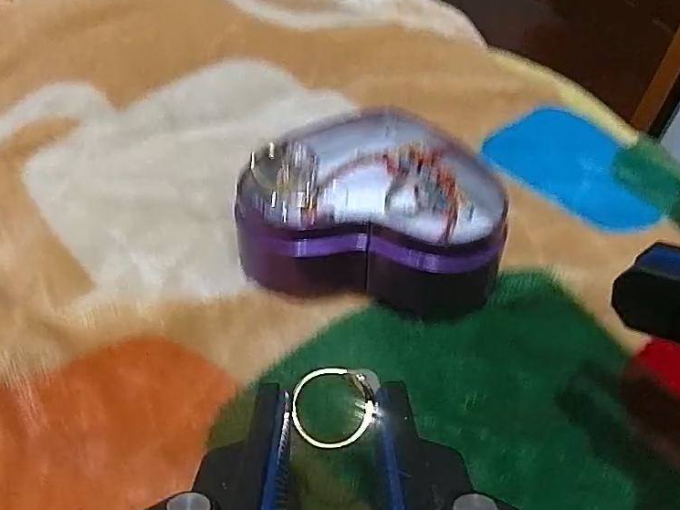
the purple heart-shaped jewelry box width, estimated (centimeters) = 9.9
